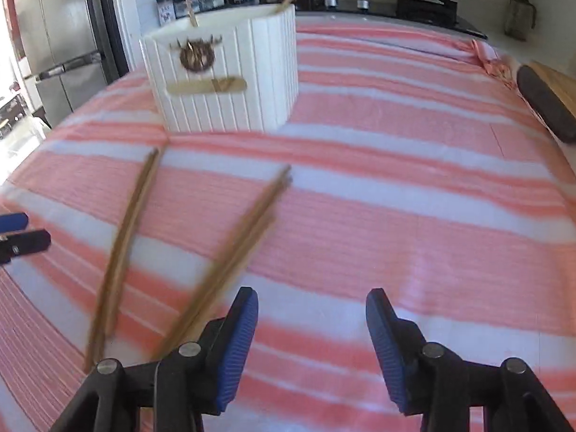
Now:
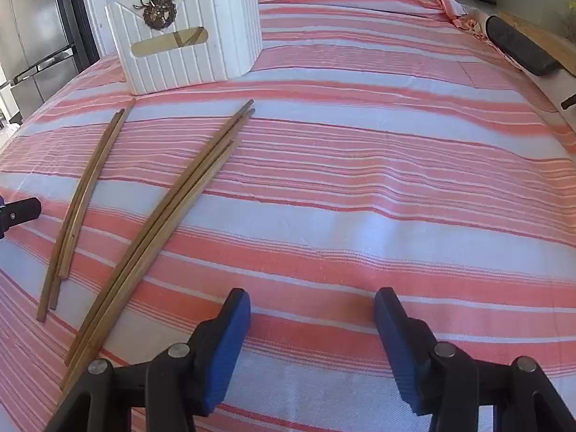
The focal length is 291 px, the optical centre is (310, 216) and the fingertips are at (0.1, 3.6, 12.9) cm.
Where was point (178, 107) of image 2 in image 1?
[214, 160]
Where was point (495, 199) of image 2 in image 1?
[507, 292]
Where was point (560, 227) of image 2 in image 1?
[560, 317]
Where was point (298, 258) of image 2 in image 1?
[333, 348]
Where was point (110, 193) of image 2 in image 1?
[150, 253]
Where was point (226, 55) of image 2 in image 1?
[264, 107]
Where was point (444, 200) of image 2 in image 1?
[462, 294]
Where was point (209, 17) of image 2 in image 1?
[248, 68]
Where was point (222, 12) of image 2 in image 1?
[262, 64]
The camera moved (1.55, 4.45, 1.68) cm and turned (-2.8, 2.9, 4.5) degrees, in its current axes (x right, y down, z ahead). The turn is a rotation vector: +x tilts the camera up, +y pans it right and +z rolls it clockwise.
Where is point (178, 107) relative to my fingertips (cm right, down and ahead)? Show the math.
Same point in image 1: (214, 160)
Lens distortion: too large to triangulate
Estimated depth ≈ 24.2 cm
Right of the camera ≈ -12.6 cm
Down from the camera ≈ -10.4 cm
From the fingertips = (right, down, depth) − fingertips = (-12.6, -10.4, 24.2) − (0.1, 3.6, 12.9) = (-12.7, -14.0, 11.3) cm
Between the fingers? no
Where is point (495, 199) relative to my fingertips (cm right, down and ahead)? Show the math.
Same point in image 1: (507, 292)
Lens distortion: too large to triangulate
Estimated depth ≈ 15.4 cm
Right of the camera ≈ 11.5 cm
Down from the camera ≈ -1.1 cm
From the fingertips = (right, down, depth) − fingertips = (11.5, -1.1, 15.4) − (0.1, 3.6, 12.9) = (11.4, -4.7, 2.5) cm
Between the fingers? no
